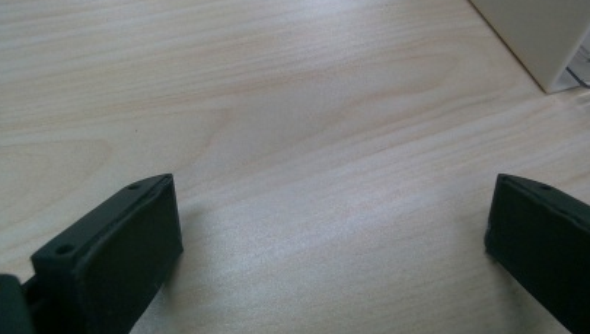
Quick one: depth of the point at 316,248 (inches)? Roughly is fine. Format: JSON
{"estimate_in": 5}
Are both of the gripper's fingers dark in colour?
Yes, both are dark
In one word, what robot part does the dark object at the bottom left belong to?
Gripper
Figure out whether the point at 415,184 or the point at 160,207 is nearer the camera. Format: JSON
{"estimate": "point at 160,207"}
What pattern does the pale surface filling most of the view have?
Light wood grain
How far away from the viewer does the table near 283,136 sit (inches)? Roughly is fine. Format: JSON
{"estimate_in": 6}
